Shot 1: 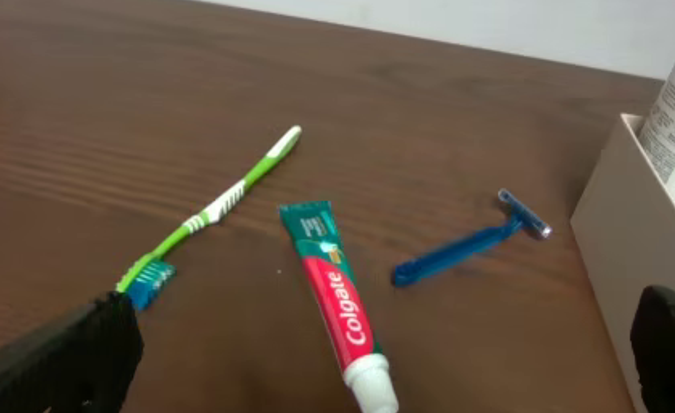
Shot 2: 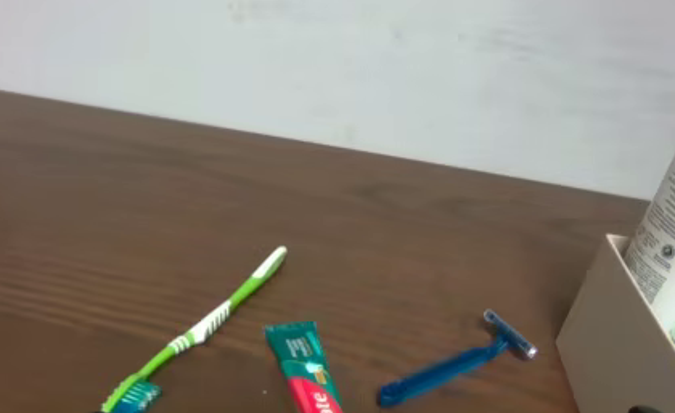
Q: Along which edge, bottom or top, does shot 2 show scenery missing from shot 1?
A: Top.
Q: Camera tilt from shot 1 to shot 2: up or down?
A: Up.
